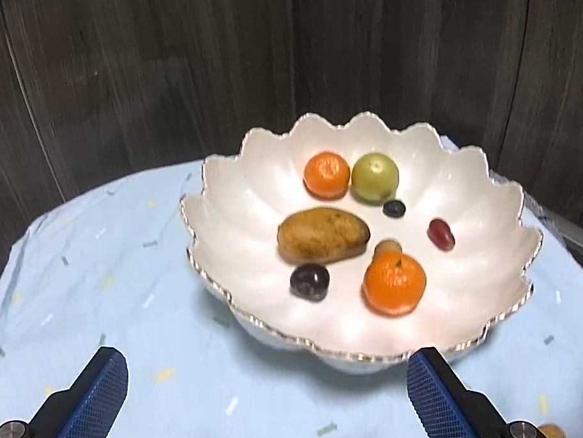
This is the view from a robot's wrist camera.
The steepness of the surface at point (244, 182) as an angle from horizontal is 56 deg.
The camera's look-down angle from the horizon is 40 deg.
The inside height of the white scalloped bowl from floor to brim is 6cm.
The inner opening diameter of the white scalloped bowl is 27cm.
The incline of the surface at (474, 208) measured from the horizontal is 55 deg.
